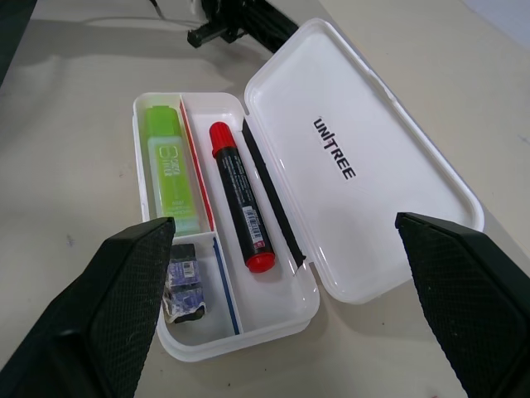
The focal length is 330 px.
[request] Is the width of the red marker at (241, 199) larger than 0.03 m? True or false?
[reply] False
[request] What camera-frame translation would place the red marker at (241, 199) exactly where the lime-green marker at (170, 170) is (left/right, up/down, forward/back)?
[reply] 0.050 m left; 0.020 m up; 0.006 m forward
